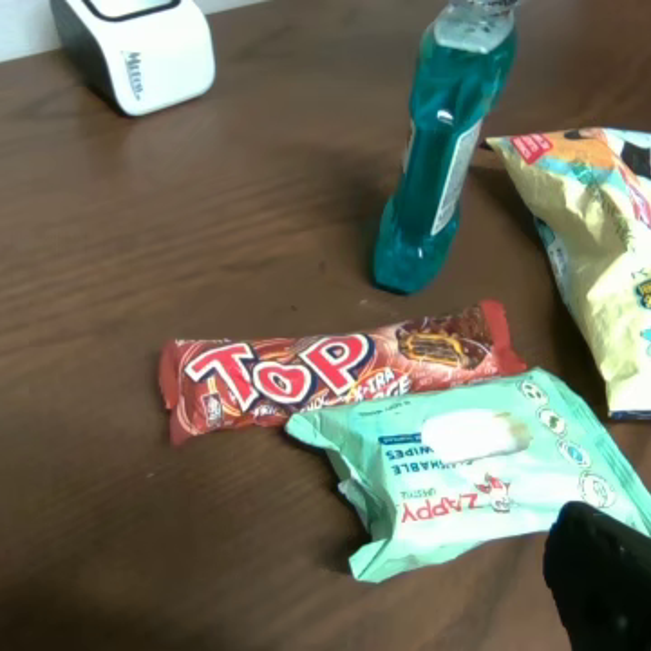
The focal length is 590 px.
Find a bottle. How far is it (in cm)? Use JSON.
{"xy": [467, 42], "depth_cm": 23.1}
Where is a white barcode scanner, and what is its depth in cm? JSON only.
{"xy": [138, 42], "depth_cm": 41.2}
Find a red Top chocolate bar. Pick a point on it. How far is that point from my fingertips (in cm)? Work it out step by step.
Where the fingertips would meet: pixel (258, 534), depth ≈ 9.5 cm
Red Top chocolate bar: pixel (234, 382), depth ≈ 25.6 cm
Ahead = object depth - fingertip depth = 25.6 - 9.5 = 16.1 cm
Right of the fingertips ≈ -1.2 cm
Down from the fingertips ≈ -1.0 cm
Distance = √(ahead² + right² + down²) = √(16.1² + (-1.2)² + (-1.0)²) = 16.2 cm
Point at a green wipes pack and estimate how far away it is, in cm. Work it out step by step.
Location: (463, 462)
Opposite edges: (466, 387), (489, 539)
Apparent span = √((489 - 466)² + (539 - 387)²) = 154 px
Actual span ≈ 6.1 cm
Distance from the camera = focal length × actual span / apparent span = 590 × 6.1 / 154 = 23.4 cm
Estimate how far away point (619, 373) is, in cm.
24.9
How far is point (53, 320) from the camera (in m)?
0.306
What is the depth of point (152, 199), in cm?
37.7
